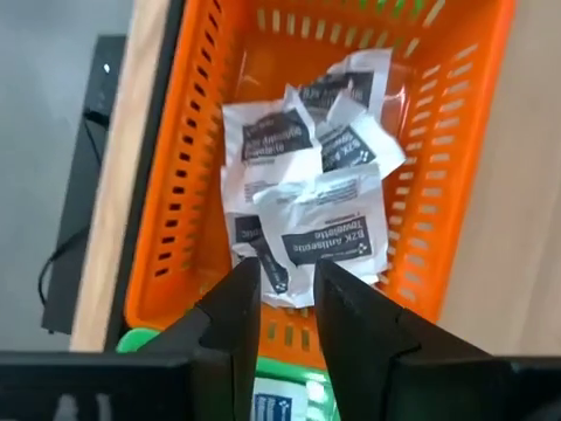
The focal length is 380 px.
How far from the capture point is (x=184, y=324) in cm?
6.6

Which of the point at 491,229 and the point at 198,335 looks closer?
the point at 198,335

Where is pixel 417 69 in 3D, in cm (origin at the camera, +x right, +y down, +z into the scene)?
(6.2, -6.4, 17.5)

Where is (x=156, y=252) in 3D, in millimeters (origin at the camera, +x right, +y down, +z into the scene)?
(-48, 16, 144)

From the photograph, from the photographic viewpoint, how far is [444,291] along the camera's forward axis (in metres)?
0.14

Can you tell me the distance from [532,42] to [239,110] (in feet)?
0.47

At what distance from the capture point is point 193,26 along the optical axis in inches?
5.38

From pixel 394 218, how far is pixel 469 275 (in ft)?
0.17

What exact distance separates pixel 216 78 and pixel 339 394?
0.13 meters

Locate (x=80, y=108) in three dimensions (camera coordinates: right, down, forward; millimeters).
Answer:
(-559, -285, 1024)

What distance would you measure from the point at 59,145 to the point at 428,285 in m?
1.14

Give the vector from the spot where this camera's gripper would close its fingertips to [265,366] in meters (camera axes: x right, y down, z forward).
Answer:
(-0.010, 0.036, 0.026)

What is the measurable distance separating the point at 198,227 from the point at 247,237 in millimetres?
24

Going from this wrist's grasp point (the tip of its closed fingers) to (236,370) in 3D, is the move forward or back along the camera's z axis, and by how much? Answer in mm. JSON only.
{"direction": "back", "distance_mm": 57}

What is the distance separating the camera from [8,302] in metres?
1.05

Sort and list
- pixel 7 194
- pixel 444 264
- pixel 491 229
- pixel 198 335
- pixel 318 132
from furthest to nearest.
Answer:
1. pixel 7 194
2. pixel 491 229
3. pixel 318 132
4. pixel 444 264
5. pixel 198 335

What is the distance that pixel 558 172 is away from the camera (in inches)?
7.42

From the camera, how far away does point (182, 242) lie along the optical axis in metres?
0.16

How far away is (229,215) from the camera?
16.9cm

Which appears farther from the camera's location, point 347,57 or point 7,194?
point 7,194

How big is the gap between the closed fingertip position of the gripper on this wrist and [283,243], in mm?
58

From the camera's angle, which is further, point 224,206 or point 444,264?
point 224,206

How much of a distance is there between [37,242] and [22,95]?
41.9 cm

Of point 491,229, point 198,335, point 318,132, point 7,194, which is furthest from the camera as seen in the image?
point 7,194

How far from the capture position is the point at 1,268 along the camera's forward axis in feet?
3.45

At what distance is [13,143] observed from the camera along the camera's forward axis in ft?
3.39

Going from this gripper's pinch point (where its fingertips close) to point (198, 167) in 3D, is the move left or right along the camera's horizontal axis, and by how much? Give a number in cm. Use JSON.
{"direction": "left", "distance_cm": 4.1}
